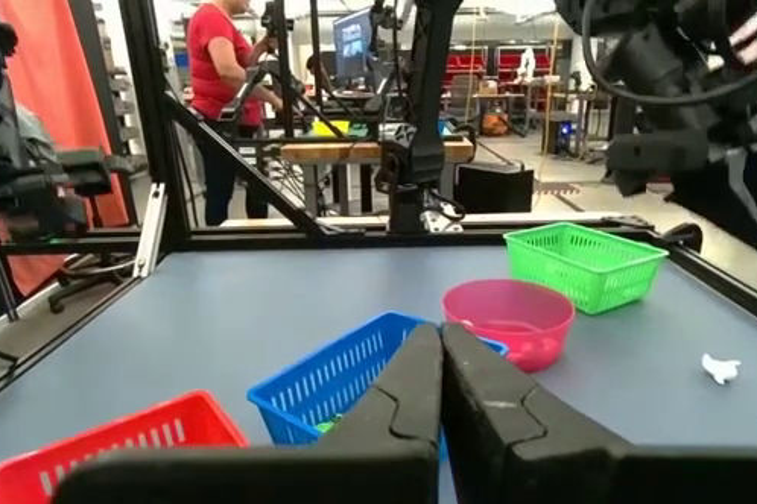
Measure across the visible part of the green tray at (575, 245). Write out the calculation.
Actual span ≈ 16.3 cm
Opposite edges: (506, 247), (650, 288)
Span in pixels = √((650 - 506)² + (288 - 247)²) = 150 px
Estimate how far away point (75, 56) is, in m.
2.96
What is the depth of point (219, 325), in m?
0.53
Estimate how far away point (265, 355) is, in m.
0.47
